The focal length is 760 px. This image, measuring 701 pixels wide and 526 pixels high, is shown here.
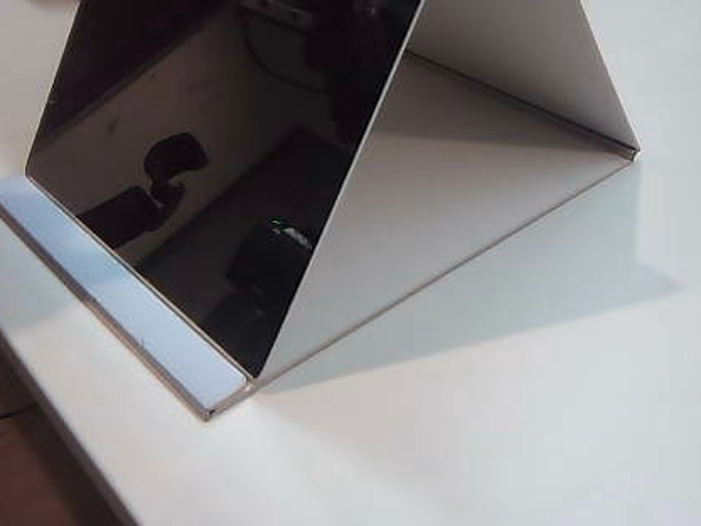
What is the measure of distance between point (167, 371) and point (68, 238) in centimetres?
10.2

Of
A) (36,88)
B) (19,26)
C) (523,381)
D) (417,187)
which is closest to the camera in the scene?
(523,381)

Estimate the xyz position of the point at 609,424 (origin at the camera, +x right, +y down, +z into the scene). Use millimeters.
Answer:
(87, 54, 251)

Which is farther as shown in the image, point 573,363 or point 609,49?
point 609,49

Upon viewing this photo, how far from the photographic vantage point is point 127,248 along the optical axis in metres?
0.340

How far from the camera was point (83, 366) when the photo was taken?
28.9 centimetres

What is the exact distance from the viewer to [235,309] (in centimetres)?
29.9

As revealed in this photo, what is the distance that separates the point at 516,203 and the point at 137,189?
0.171 m

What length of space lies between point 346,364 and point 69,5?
0.435 m

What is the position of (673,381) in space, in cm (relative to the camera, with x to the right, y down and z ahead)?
(11.5, 4.2, 26.4)

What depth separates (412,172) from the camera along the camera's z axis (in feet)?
1.264

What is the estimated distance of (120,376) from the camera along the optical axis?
0.284m

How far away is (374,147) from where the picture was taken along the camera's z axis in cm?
40.7

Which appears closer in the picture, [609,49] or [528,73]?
[528,73]

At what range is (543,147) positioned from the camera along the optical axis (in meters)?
0.400

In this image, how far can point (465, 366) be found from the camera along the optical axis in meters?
0.276

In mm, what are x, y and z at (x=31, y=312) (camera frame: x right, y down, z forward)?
(-124, 20, 314)

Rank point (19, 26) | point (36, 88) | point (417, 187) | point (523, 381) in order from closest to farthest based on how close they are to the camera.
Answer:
point (523, 381)
point (417, 187)
point (36, 88)
point (19, 26)

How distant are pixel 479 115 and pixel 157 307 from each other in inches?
8.48

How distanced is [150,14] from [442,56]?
17.4 centimetres

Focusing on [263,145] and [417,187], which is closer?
[263,145]

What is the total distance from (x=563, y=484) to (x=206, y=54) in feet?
0.713

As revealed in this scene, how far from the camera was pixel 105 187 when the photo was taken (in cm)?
35.6
